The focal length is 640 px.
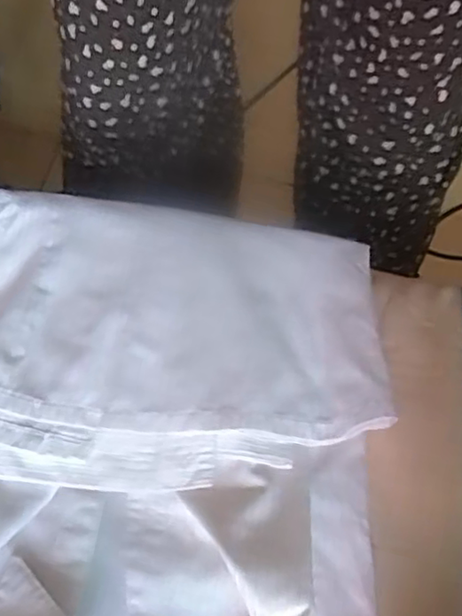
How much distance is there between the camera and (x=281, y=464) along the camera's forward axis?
1.127 feet

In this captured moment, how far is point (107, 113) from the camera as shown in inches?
22.48

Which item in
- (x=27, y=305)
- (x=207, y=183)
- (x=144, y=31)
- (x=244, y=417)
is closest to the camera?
(x=244, y=417)

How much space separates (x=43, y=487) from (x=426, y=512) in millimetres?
212

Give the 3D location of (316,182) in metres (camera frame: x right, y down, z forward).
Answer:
(0.088, -0.126, 0.722)

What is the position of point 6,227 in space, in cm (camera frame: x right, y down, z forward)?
(-14.5, -5.0, 41.7)

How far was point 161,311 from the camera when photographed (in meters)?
0.382

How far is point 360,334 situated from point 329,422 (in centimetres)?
6.1

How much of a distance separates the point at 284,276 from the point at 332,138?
32.9 cm

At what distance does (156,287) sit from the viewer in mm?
393

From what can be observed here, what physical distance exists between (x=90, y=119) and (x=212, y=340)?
29.5cm

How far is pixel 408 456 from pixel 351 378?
55mm

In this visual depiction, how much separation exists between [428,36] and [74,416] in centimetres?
41.4

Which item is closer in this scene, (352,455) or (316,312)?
(352,455)

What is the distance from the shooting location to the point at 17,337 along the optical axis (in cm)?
36.5

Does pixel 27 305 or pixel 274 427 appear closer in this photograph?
pixel 274 427

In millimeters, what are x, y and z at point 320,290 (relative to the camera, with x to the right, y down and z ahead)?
(55, -8, 416)

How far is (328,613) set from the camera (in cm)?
30.0

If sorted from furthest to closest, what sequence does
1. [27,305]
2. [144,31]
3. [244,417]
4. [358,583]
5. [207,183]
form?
1. [207,183]
2. [144,31]
3. [27,305]
4. [244,417]
5. [358,583]

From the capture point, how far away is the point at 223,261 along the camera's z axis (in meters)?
0.407

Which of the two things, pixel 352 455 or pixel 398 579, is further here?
pixel 352 455

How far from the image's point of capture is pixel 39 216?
1.383ft

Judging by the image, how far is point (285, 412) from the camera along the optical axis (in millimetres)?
353
